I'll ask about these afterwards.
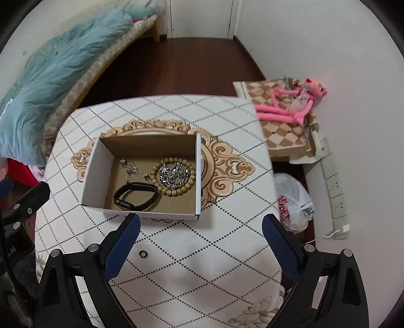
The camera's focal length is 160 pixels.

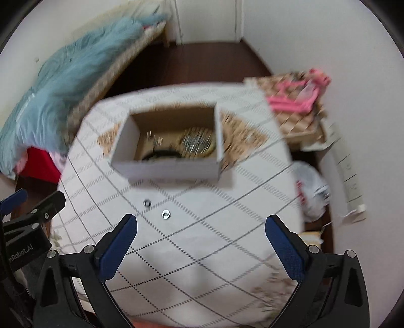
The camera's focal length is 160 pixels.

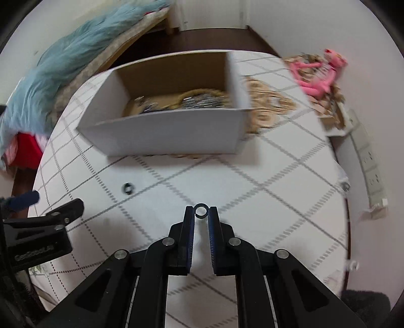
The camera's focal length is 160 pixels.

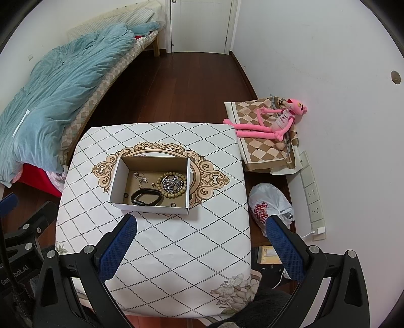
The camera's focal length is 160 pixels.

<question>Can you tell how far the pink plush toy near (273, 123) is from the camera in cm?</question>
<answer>~78.3 cm</answer>
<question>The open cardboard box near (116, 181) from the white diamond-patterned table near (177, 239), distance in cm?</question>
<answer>~20.2 cm</answer>
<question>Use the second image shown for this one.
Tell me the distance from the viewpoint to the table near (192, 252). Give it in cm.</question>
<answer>~22.5 cm</answer>
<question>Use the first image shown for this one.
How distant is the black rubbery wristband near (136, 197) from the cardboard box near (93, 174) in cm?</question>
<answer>~8.8 cm</answer>
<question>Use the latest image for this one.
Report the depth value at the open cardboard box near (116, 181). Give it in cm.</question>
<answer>~33.8 cm</answer>
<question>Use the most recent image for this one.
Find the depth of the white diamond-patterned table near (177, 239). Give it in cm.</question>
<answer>~34.2 cm</answer>
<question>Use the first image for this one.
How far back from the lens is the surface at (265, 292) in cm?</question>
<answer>~19.6 cm</answer>
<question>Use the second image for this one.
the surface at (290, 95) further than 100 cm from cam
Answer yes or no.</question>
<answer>no</answer>
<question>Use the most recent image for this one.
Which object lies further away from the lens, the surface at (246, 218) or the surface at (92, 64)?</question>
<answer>the surface at (92, 64)</answer>
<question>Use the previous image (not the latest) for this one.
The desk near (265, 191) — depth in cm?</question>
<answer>~15.6 cm</answer>
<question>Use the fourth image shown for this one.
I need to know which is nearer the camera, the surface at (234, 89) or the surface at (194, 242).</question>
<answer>the surface at (194, 242)</answer>
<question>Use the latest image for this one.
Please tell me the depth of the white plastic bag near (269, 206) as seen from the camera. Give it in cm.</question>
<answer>~67.4 cm</answer>
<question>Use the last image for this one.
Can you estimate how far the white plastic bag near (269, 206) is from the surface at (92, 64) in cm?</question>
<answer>~122.9 cm</answer>
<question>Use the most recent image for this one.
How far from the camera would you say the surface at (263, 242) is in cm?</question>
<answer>~74.8 cm</answer>
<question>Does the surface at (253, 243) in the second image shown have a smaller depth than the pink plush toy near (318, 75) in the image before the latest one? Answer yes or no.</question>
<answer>yes</answer>
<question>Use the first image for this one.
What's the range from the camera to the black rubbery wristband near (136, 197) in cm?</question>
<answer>~25.8 cm</answer>
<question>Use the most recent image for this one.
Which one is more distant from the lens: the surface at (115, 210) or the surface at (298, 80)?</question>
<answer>the surface at (298, 80)</answer>
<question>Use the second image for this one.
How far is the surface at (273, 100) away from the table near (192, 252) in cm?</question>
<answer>~75.7 cm</answer>
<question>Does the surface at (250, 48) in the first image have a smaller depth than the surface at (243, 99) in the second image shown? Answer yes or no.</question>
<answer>no</answer>
